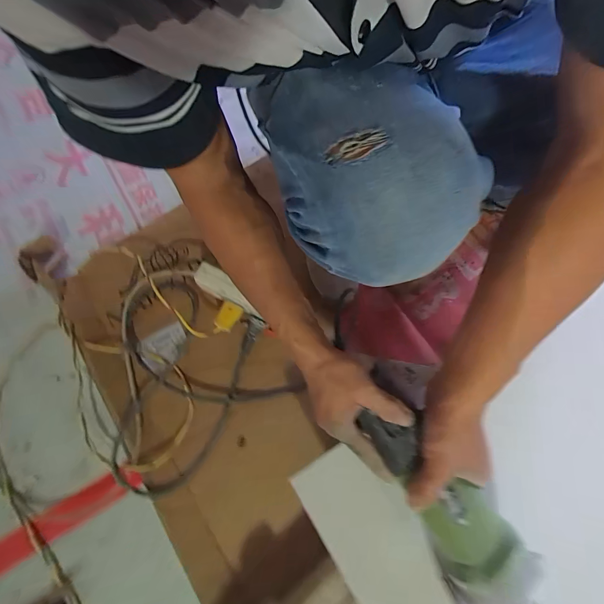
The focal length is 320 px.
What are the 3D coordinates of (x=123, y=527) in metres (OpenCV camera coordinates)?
(-0.253, 0.321, 0.461)

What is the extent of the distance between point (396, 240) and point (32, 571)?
0.703 metres

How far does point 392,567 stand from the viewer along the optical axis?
0.347 m

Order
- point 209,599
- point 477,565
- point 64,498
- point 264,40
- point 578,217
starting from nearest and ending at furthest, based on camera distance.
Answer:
point 264,40 < point 578,217 < point 477,565 < point 209,599 < point 64,498

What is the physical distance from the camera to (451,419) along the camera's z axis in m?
0.284

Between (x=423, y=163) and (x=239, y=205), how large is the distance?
207mm

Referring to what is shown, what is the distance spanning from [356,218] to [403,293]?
1.307 ft

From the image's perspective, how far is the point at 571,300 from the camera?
0.804 ft

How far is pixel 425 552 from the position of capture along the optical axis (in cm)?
35.5

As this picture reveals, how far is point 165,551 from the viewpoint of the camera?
0.452 meters

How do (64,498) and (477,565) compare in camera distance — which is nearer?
(477,565)

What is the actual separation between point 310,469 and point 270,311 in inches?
7.53

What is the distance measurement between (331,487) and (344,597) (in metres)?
0.130

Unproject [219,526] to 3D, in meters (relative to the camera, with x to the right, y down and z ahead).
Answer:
(-0.117, 0.319, 0.462)

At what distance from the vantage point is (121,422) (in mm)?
481

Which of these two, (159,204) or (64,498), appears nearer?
(64,498)

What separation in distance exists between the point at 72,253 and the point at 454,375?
64.5cm

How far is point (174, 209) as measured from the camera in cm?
61.7

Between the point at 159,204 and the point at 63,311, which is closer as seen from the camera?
the point at 63,311

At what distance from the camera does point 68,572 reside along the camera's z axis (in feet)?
1.462

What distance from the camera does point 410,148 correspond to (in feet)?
0.581

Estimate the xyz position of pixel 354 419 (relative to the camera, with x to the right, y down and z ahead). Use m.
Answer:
(0.052, 0.117, 0.322)

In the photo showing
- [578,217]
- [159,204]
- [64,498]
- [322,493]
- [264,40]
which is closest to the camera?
[264,40]
